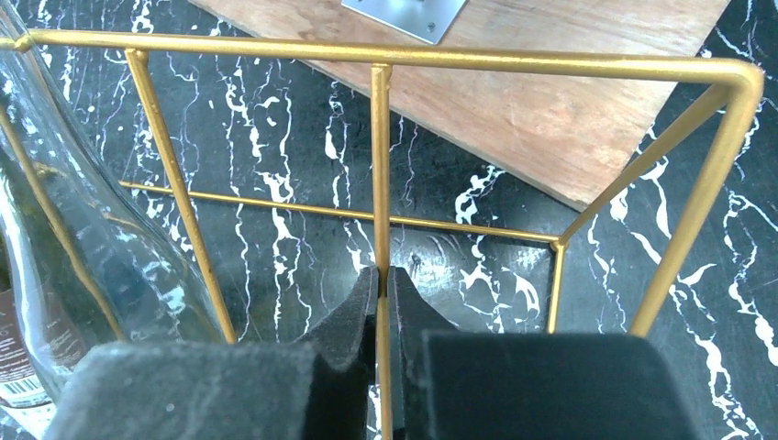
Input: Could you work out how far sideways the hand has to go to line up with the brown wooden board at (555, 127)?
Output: Approximately 5.1 in right.
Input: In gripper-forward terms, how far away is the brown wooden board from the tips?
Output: About 6.0 in, forward only.
